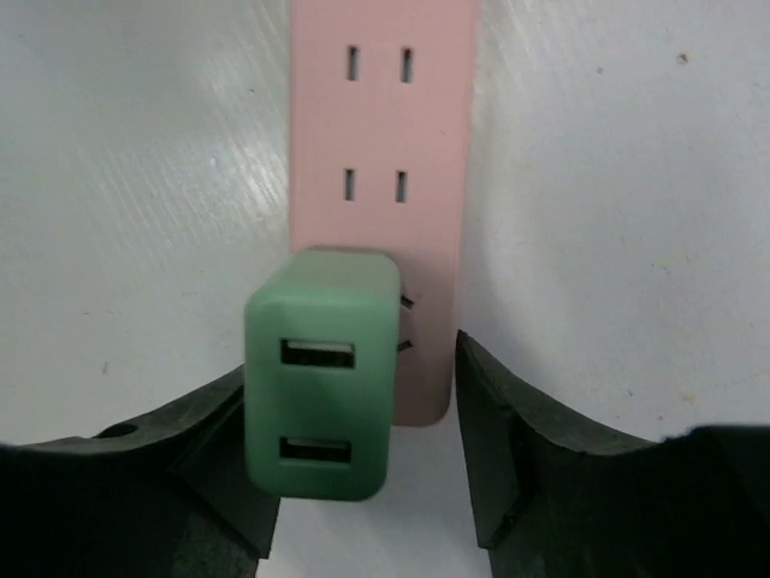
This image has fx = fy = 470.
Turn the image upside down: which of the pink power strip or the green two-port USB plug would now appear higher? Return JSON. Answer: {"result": "the green two-port USB plug"}
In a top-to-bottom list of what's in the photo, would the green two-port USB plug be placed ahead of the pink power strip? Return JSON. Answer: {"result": "no"}
